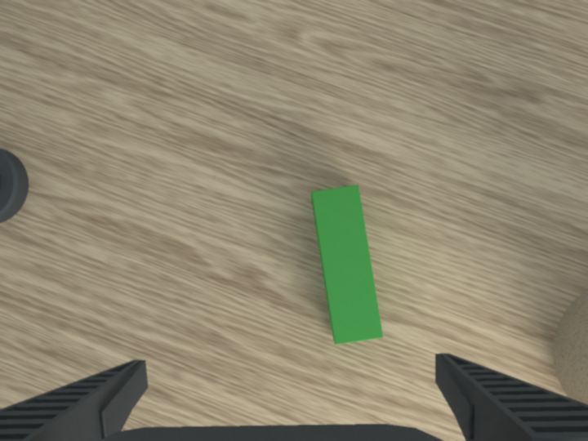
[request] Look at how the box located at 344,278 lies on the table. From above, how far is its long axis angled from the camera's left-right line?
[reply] Roughly 81 degrees
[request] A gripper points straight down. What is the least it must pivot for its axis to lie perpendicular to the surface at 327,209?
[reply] Roughly 0 degrees
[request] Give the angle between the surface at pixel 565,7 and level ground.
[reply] Roughly 0 degrees
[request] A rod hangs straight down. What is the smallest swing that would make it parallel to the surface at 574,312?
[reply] Roughly 6 degrees
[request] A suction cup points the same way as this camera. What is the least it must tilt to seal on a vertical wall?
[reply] Roughly 86 degrees
